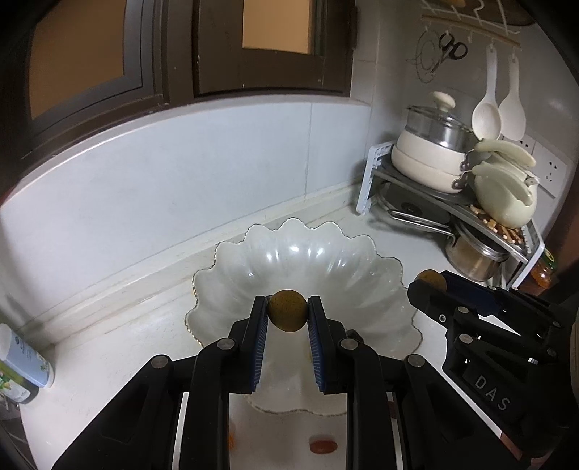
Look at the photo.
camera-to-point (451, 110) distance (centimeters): 28.4
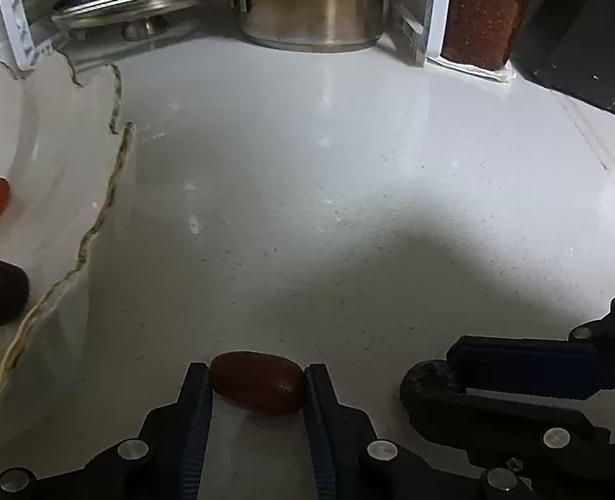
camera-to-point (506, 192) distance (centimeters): 21.6
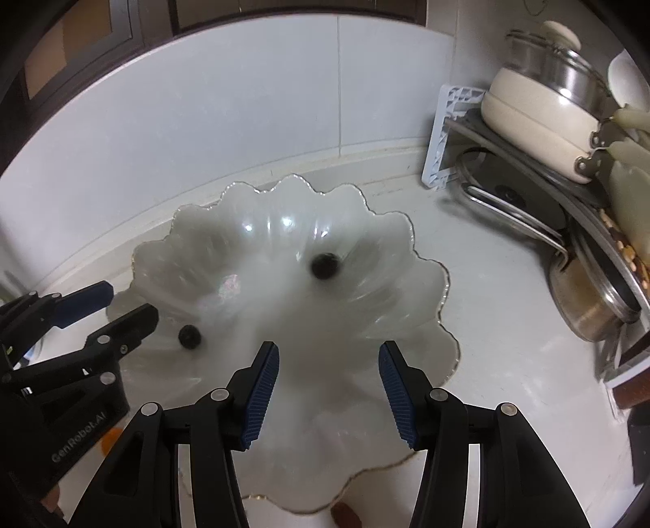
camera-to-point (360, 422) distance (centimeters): 15.4
